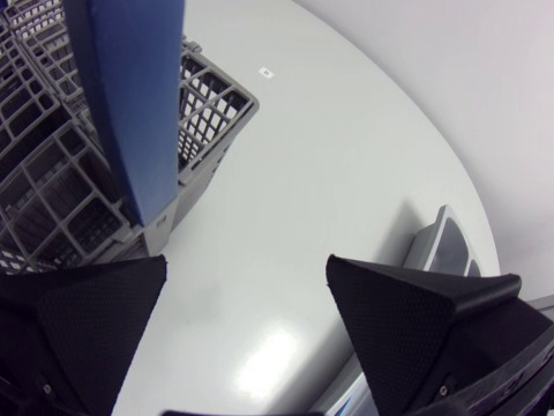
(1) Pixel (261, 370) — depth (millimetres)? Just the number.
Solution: 197
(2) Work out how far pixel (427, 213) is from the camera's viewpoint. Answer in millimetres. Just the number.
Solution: 360
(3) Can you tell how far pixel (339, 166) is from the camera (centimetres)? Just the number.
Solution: 30.5
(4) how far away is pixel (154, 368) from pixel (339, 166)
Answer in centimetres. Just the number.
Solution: 28.2
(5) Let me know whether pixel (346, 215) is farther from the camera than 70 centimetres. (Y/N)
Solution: N
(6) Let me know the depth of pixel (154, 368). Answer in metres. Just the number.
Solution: 0.162
